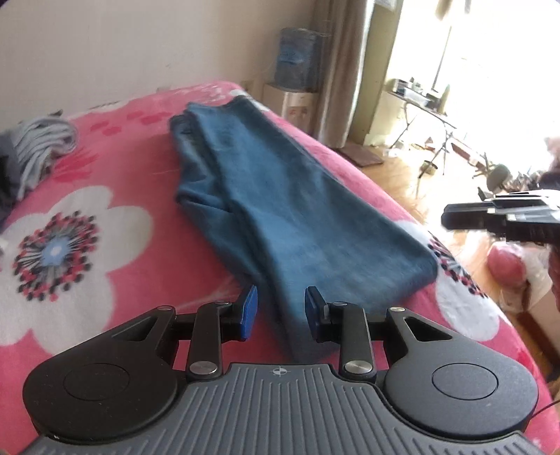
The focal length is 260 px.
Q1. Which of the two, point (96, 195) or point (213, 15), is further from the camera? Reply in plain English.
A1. Point (213, 15), it's more distant.

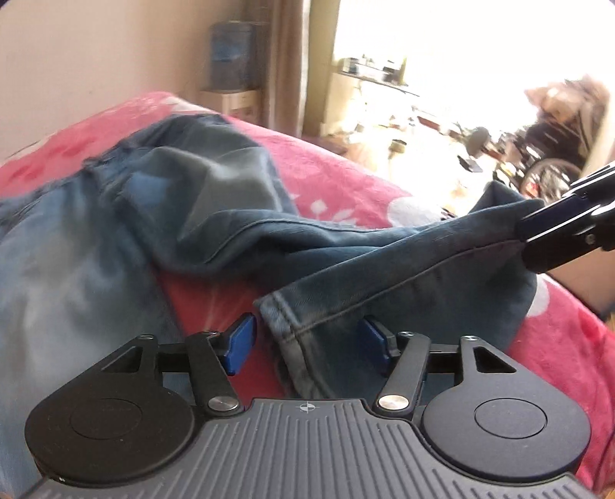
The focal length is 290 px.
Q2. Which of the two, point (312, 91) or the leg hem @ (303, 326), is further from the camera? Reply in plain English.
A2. Point (312, 91), it's more distant.

